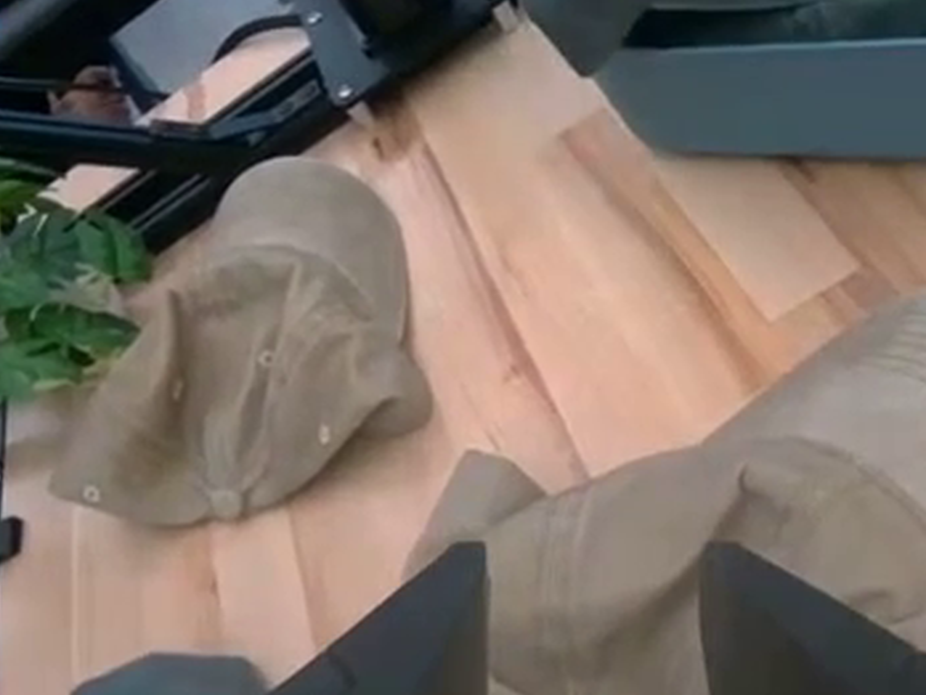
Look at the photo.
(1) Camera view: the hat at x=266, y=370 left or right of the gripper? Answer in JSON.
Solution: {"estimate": "left"}
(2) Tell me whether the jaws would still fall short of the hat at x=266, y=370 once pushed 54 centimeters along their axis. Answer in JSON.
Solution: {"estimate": false}
